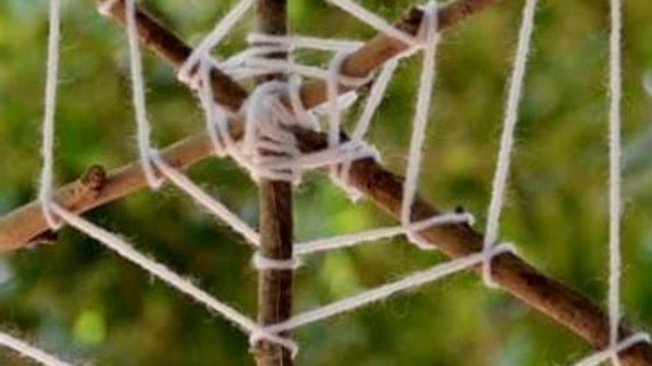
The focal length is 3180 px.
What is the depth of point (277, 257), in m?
0.858
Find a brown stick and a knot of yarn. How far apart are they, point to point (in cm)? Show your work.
Brown stick: at (270, 18), depth: about 86.8 cm
Knot of yarn: at (284, 138), depth: about 84.4 cm
Offset in the image plane: about 3.2 cm
Depth offset = 86.8 - 84.4 = 2.4 cm
Distance = sqrt(offset in the image plane^2 + depth offset^2) = sqrt(3.2^2 + 2.4^2) = 4.0 cm
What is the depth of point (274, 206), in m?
0.861
